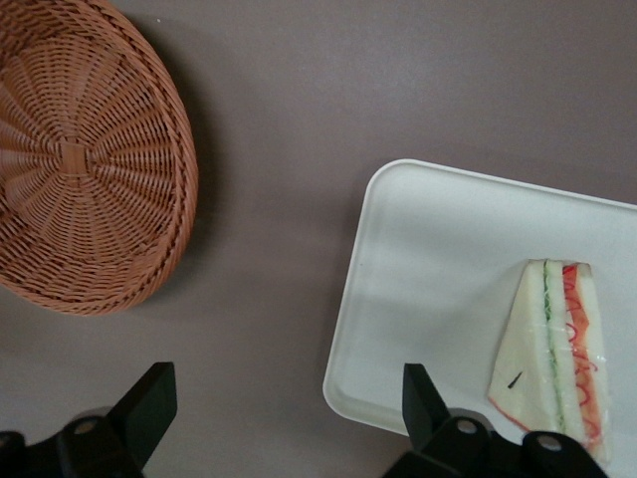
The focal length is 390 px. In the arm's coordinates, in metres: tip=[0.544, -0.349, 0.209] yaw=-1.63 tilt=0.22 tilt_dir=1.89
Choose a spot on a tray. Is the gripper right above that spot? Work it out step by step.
Tray: at (448, 236)
Where the gripper would land: (351, 247)
Gap right in the image ≈ 0.085 m
Gap up in the image ≈ 0.014 m
Image right, in the arm's axes = (cos(yaw), sin(yaw)) = (cos(-1.63), sin(-1.63)) = (-0.059, -0.998)
Image up, in the arm's axes = (-sin(yaw), cos(yaw)) = (0.998, -0.059)
Move = gap right * image right + gap up * image up = 0.085 * (-0.059, -0.998) + 0.014 * (0.998, -0.059) = (0.009, -0.086) m
New position = tip + move = (0.544, -0.349) + (0.009, -0.086) = (0.553, -0.435) m
Distance to move = sqrt(0.009^2 + (-0.086)^2) = 0.086 m
Lined up (within 0.02 m)? 0.086 >= 0.02, so no
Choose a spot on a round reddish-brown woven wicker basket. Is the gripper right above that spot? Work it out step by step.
Round reddish-brown woven wicker basket: at (98, 161)
Where the gripper would land: (351, 247)
Gap right in the image ≈ -0.242 m
Gap up in the image ≈ 0.080 m
Image right, in the arm's axes = (cos(yaw), sin(yaw)) = (cos(-1.63), sin(-1.63)) = (-0.059, -0.998)
Image up, in the arm's axes = (-sin(yaw), cos(yaw)) = (0.998, -0.059)
Move = gap right * image right + gap up * image up = -0.242 * (-0.059, -0.998) + 0.080 * (0.998, -0.059) = (0.094, 0.237) m
New position = tip + move = (0.544, -0.349) + (0.094, 0.237) = (0.638, -0.112) m
Distance to move = sqrt(0.094^2 + 0.237^2) = 0.255 m
Lined up (within 0.02 m)? 0.255 >= 0.02, so no
